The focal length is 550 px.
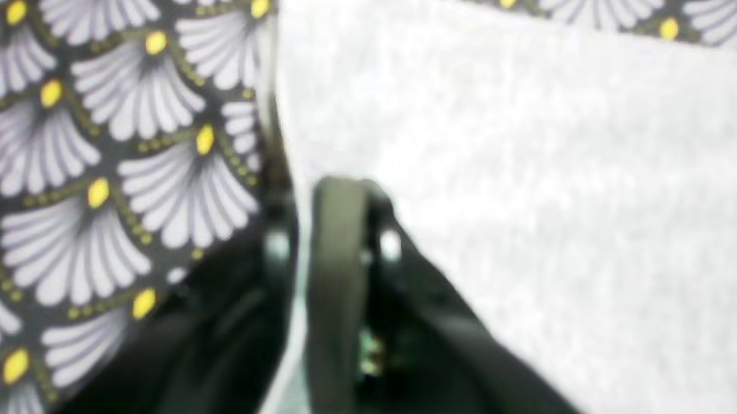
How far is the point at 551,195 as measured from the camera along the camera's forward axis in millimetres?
118

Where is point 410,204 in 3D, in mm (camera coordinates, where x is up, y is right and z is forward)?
(0, 8, 116)

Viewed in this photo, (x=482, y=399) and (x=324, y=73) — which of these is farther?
(x=324, y=73)

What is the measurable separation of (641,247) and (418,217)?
4.5 centimetres

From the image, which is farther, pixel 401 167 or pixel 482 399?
pixel 401 167

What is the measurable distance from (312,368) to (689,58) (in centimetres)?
10.7

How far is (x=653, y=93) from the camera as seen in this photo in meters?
0.127

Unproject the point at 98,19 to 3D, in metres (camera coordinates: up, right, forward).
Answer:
(0.046, -0.067, 0.135)

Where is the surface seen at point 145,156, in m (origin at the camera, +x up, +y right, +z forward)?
(0.012, -0.051, 0.123)

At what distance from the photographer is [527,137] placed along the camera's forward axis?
12.2 centimetres

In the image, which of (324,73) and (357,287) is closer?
(357,287)

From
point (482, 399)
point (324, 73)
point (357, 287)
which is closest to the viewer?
point (482, 399)

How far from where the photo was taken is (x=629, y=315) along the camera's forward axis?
0.371ft

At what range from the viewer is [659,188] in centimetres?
12.0

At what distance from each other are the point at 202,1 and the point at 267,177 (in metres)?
0.051

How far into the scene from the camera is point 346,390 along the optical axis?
10.1cm

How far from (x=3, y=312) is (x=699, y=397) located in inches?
5.55

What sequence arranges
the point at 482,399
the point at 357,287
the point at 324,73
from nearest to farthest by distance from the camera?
the point at 482,399 < the point at 357,287 < the point at 324,73

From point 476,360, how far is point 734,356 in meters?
0.068

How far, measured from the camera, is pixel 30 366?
0.348 feet

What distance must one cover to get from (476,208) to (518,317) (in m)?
0.024

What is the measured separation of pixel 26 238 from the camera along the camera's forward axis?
115 millimetres

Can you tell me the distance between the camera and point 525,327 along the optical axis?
0.110 m
